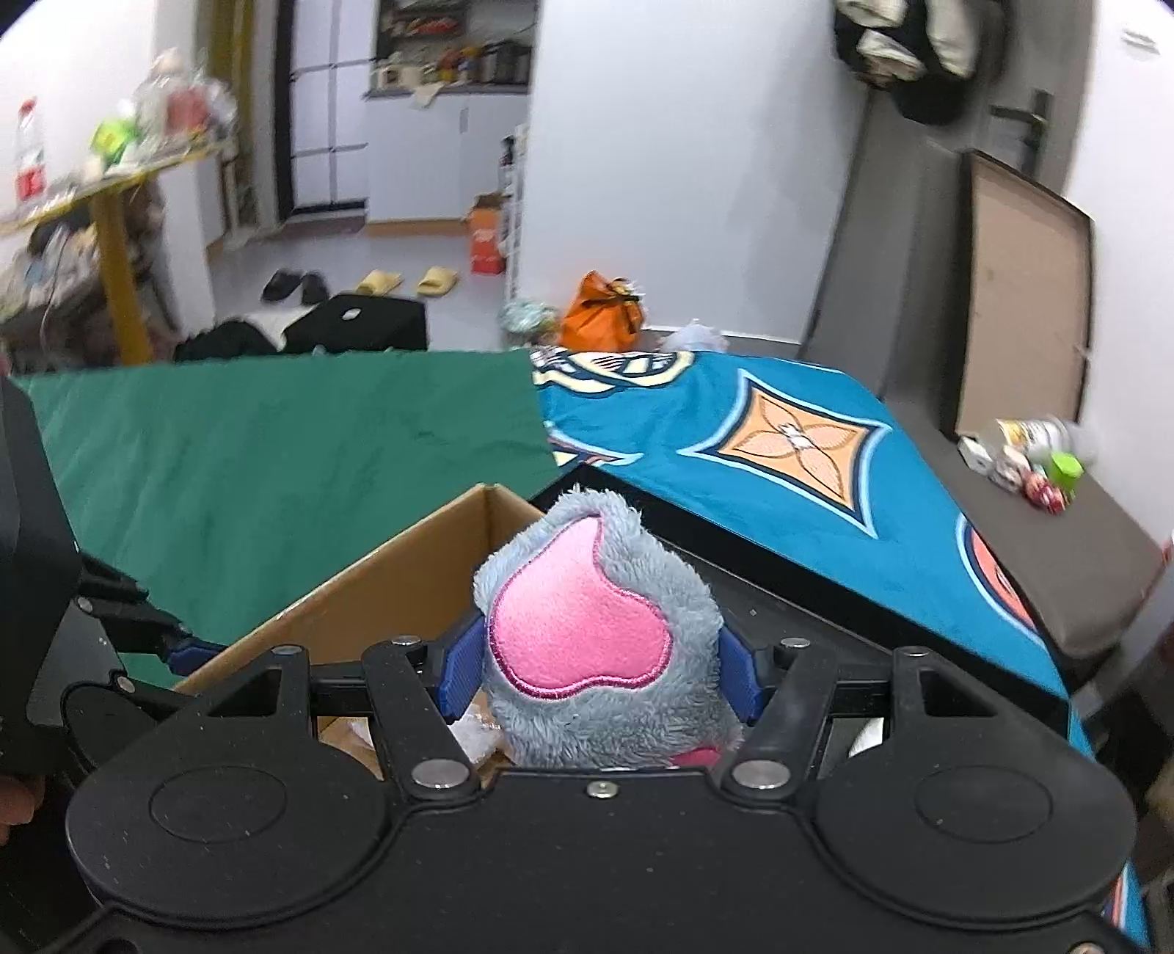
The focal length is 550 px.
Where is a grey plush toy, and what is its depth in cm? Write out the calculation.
Location: (601, 660)
Edges: (489, 649), (720, 613)
Apparent span = sqrt((720 - 489)^2 + (649 - 613)^2) = 234 px
Real span: about 5.2 cm
Distance from the camera = focal length * real span / apparent span = 550 * 5.2 / 234 = 12.2 cm
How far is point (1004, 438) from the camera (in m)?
0.572
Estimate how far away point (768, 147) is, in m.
1.248
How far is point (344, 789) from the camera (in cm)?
4.9
